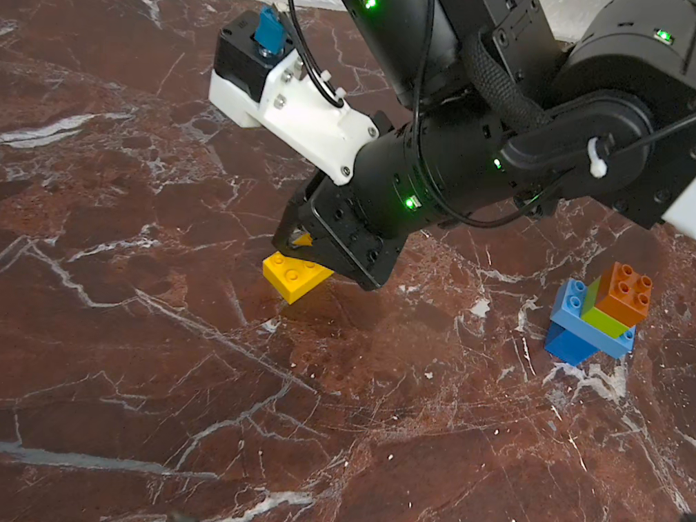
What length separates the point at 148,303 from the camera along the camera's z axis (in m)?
0.354

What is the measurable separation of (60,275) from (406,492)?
0.886 feet

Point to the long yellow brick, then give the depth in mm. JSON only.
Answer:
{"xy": [294, 280], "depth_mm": 355}

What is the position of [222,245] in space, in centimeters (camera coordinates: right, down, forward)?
(-9.1, -1.1, 38.5)

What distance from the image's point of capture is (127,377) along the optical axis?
0.327m

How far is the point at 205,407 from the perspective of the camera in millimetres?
323

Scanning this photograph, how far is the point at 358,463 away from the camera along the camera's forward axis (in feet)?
1.038

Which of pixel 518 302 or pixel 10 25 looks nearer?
pixel 518 302

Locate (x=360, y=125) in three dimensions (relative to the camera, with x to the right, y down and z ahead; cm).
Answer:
(1.0, -7.7, 28.9)

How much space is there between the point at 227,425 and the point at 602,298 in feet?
0.888

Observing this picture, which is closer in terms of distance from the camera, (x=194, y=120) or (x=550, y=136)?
(x=550, y=136)

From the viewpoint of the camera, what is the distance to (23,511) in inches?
11.28

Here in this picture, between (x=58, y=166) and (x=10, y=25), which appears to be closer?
(x=58, y=166)

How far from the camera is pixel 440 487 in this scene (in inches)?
12.33

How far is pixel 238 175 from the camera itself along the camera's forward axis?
0.420 m

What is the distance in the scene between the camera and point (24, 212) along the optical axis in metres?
0.375

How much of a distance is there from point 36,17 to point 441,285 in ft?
1.356

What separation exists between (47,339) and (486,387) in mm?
299
